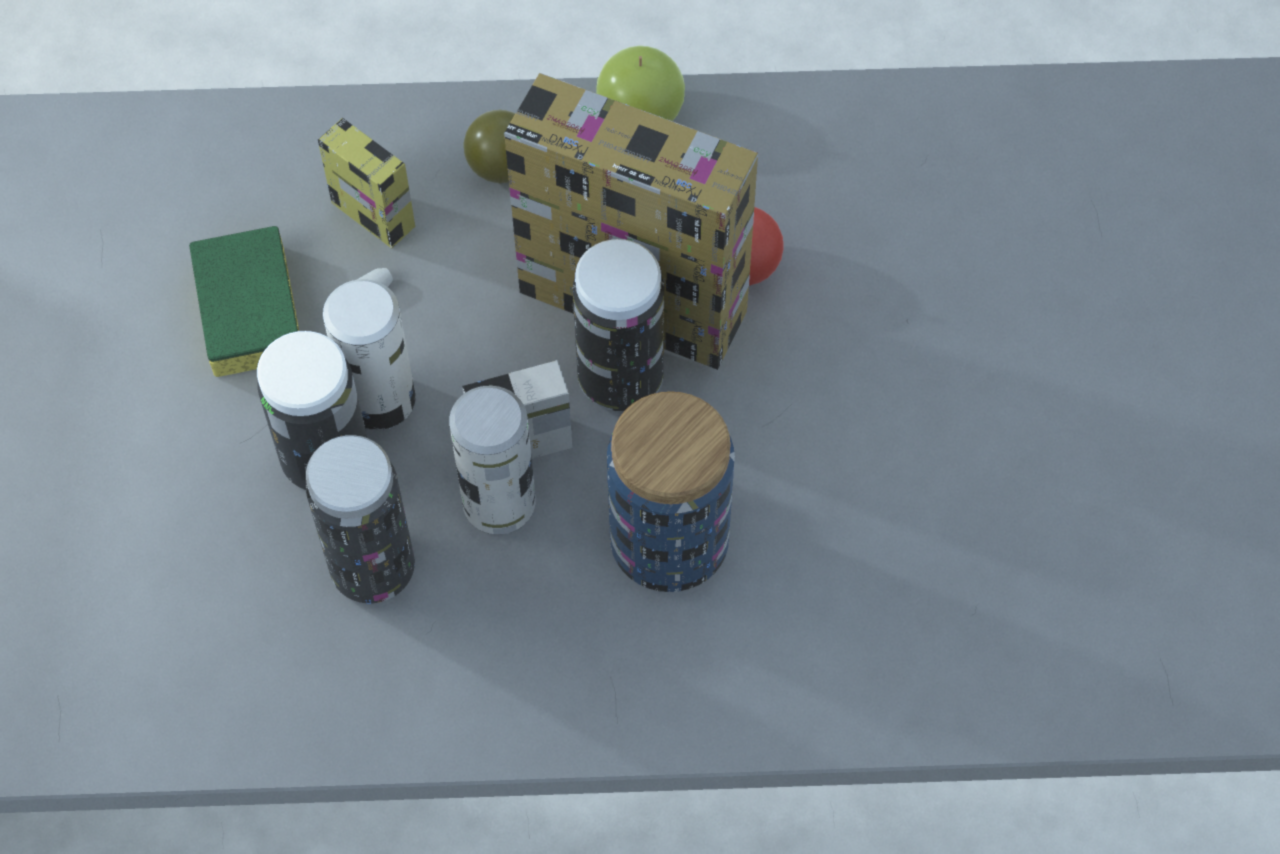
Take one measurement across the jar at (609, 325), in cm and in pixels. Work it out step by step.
Actual size ~ 6.3 cm
Opposite edges: (574, 325), (663, 325)
Apparent size = 663 - 574 = 89 px
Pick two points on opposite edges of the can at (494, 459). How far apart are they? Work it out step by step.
Actual size ~ 5.1 cm
Opposite edges: (456, 466), (530, 454)
Apparent size = sqrt((530 - 456)**2 + (466 - 454)**2) = 75 px
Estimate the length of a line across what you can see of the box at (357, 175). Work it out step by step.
Actual size ~ 9.1 cm
Opposite edges: (319, 146), (413, 217)
Apparent size = sqrt((413 - 319)**2 + (217 - 146)**2) = 118 px
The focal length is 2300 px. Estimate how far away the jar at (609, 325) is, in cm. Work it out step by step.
Depth = focal length * actual size / apparent size = 2300 * 6.3 / 89 = 162.8 cm
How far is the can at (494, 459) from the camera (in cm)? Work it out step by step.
Depth = focal length * actual size / apparent size = 2300 * 5.1 / 75 = 156.4 cm
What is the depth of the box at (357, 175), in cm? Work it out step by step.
Depth = focal length * actual size / apparent size = 2300 * 9.1 / 118 = 177.4 cm
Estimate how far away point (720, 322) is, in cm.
166.6
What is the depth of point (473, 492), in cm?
160.8
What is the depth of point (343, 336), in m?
1.589
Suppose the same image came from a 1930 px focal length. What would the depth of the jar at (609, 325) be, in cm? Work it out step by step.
Depth = focal length * actual size / apparent size = 1930 * 6.3 / 89 = 136.6 cm
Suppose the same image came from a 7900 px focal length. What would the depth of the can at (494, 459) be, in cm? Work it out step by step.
Depth = focal length * actual size / apparent size = 7900 * 5.1 / 75 = 537.2 cm
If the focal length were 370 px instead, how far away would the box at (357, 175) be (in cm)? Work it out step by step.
Depth = focal length * actual size / apparent size = 370 * 9.1 / 118 = 28.5 cm
